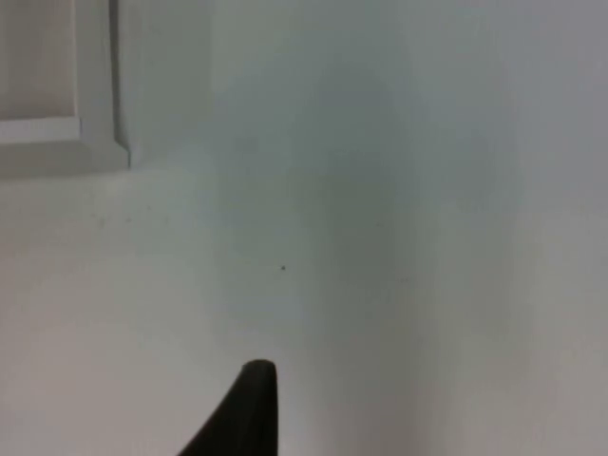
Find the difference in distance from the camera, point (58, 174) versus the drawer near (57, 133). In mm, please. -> 75
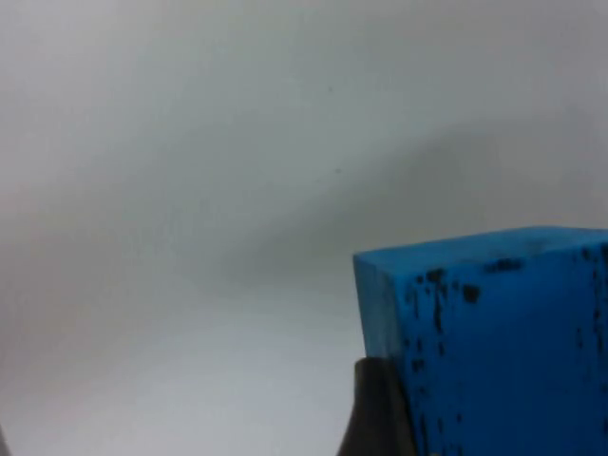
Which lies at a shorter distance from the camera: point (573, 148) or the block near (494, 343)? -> block near (494, 343)
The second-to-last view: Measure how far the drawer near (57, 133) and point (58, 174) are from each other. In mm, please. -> 82
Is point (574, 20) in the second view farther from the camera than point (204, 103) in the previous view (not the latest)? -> Nope
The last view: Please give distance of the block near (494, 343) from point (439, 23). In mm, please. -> 159
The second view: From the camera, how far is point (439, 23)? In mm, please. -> 226
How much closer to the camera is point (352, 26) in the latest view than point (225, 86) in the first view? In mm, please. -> 145
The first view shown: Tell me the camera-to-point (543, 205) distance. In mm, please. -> 353
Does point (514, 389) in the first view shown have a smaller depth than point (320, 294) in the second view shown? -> Nope
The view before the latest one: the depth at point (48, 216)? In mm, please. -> 356
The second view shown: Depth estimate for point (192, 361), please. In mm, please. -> 232
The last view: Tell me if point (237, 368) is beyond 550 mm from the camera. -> Nope
